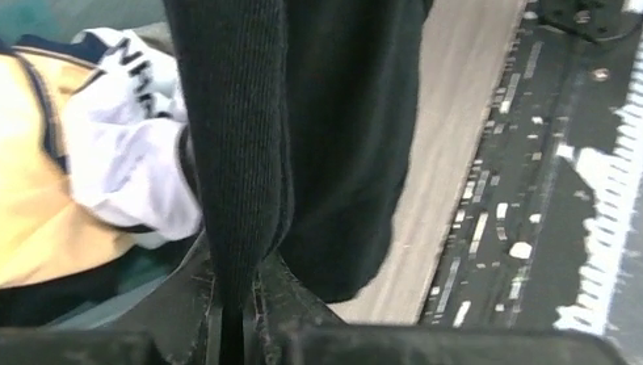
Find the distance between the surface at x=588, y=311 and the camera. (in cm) Approximately 45.9 cm.
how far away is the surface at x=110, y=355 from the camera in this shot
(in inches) 1.3 in from the camera.
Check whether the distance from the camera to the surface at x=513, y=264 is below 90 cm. yes
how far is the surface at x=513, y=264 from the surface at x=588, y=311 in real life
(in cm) Close to 6.3 cm.
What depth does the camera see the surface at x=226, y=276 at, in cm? I'd estimate 10.3 cm.
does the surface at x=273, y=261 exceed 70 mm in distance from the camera yes
